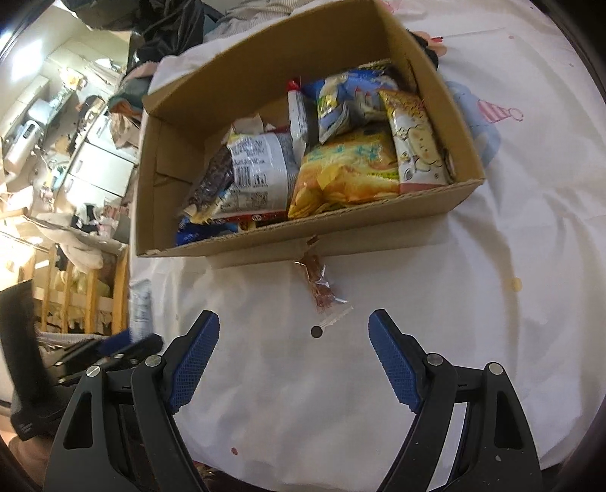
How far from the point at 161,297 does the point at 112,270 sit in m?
1.576

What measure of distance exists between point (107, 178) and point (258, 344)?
2.676 m

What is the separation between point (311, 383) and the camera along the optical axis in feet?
0.562

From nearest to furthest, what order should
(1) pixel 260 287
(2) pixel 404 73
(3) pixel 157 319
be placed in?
(2) pixel 404 73 < (1) pixel 260 287 < (3) pixel 157 319

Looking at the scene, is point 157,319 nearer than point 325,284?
No

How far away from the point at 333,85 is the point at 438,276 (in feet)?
0.543

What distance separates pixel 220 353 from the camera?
224mm

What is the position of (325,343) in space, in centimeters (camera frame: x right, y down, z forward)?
(2.6, 7.4, 17.7)

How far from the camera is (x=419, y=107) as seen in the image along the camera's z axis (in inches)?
4.83

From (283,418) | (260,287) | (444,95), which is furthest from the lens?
(260,287)

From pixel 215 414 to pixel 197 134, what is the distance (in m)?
0.355

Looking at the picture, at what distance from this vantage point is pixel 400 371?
7.2cm

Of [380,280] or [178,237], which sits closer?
[380,280]

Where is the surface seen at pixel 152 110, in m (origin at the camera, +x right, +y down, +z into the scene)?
(-0.168, -0.168, 0.202)

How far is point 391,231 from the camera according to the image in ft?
0.566

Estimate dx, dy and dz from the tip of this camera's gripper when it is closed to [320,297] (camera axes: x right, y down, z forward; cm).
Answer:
(2.1, 0.1, 6.0)

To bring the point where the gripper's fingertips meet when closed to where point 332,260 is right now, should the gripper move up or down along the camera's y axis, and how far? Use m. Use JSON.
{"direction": "up", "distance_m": 0.029}

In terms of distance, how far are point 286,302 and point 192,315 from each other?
132 millimetres

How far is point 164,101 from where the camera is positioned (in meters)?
0.194

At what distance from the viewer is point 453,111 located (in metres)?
0.081

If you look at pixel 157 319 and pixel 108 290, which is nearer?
pixel 157 319

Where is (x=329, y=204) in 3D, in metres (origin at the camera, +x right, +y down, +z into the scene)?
(0.025, -0.032, 0.157)

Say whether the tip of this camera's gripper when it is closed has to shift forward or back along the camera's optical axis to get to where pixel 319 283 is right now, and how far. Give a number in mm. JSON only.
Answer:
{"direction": "forward", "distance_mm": 63}

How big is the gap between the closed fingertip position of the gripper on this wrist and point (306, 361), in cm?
7.6

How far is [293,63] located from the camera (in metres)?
0.178

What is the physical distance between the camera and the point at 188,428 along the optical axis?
21.6 centimetres

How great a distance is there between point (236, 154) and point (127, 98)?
48.9 cm
